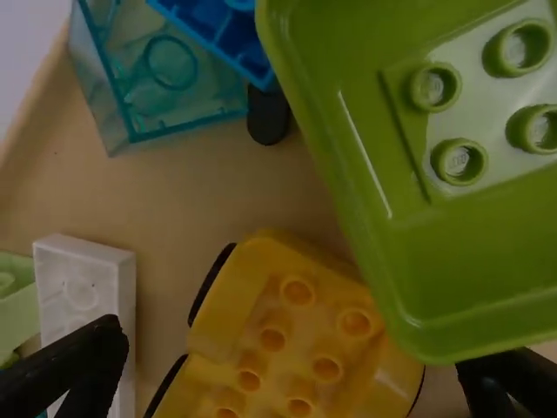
Does the white brick near (x=83, y=279) appear on the left or right relative to the tool tip?
[A] right
[B] left
B
How far does the arm still need to advance before the fingertips are even with the white brick near (x=83, y=279)?
[A] 20 mm
[B] 32 mm
A
